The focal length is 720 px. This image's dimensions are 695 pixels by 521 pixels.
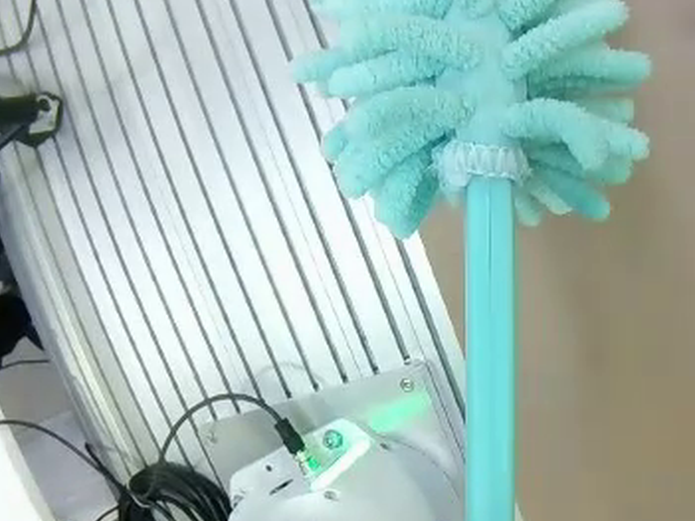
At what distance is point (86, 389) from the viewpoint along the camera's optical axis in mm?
686

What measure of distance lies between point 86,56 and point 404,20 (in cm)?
52.7

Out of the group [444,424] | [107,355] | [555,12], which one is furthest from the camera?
[107,355]

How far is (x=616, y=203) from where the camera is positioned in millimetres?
328

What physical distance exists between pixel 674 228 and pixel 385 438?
12.77 inches

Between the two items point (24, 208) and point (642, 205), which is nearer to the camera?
point (642, 205)

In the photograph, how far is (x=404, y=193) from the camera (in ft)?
0.47

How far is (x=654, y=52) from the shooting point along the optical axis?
0.992 feet

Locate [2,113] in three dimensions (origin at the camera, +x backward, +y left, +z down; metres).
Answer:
(-0.550, 0.285, -0.127)

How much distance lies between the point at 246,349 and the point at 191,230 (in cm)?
11.4

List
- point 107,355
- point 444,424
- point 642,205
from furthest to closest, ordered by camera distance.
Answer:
1. point 107,355
2. point 444,424
3. point 642,205

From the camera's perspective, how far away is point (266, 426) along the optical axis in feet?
2.07

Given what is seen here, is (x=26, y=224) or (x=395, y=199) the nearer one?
(x=395, y=199)

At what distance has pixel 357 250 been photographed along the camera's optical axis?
0.55m

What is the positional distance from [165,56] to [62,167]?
0.498 ft

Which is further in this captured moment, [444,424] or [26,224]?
[26,224]

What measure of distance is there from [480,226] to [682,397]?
26.1cm

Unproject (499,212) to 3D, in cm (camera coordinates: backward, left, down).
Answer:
(-12.6, -2.7, -0.9)

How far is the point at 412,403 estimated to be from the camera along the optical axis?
1.816 ft

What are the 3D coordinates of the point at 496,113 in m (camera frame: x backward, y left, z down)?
(-0.131, -0.027, -0.028)

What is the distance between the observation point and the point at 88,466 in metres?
0.71

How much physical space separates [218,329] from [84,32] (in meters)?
0.28

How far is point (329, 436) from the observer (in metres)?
0.60
